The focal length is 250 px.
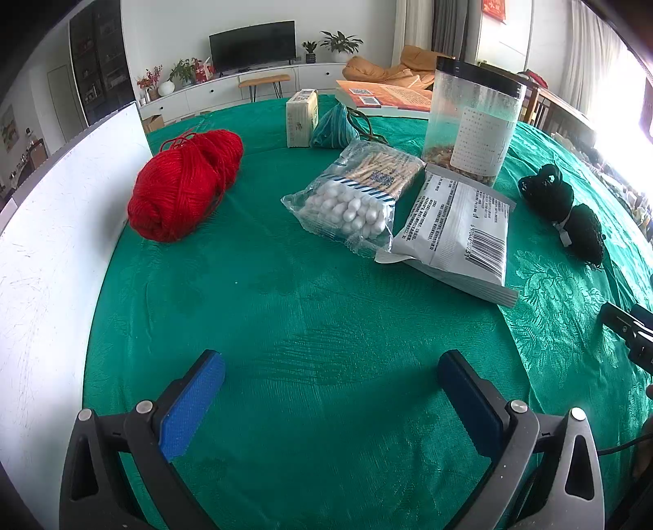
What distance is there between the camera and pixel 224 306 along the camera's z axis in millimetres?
136

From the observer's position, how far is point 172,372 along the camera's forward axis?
0.364 ft

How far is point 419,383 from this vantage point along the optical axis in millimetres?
111

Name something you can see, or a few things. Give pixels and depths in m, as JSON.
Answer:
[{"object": "red yarn", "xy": [183, 191], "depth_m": 0.142}]

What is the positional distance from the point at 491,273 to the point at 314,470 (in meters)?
0.137

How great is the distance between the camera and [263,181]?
0.689 ft

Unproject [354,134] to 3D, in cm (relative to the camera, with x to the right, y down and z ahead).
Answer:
(2.5, -15.2, 23.2)

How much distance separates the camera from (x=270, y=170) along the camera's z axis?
22.1 cm

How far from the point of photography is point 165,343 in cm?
12.0

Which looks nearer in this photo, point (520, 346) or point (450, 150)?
point (520, 346)

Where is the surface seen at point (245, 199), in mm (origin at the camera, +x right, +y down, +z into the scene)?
(-70, -67, 194)

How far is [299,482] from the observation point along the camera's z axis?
0.084m

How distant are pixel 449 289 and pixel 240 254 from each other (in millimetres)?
135

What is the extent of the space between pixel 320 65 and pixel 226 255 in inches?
104.68

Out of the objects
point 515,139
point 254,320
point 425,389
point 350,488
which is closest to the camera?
point 350,488

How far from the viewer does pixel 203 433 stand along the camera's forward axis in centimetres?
9.4

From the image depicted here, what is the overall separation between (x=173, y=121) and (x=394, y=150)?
9.300ft
